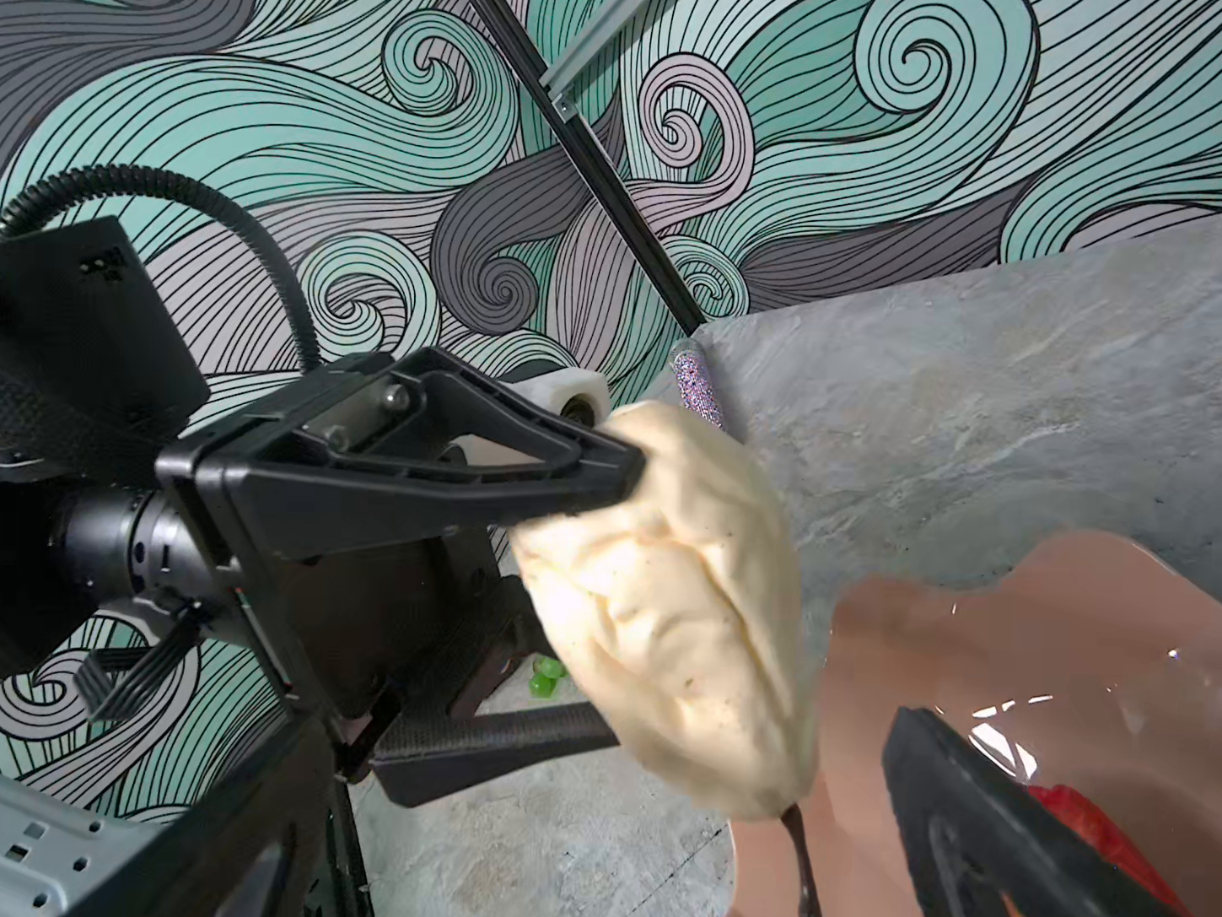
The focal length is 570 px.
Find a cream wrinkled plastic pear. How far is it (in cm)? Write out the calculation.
Position in the image: (664, 587)
Edge pixels: (585, 693), (792, 546)
Apparent size = √((792 - 585)² + (693 - 546)²) = 254 px
Actual size ≈ 5.1 cm
Depth = focal length · actual size / apparent size = 570 · 5.1 / 254 = 11.4 cm
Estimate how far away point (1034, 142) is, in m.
0.476
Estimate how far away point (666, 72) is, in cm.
67.3
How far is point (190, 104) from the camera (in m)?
0.594
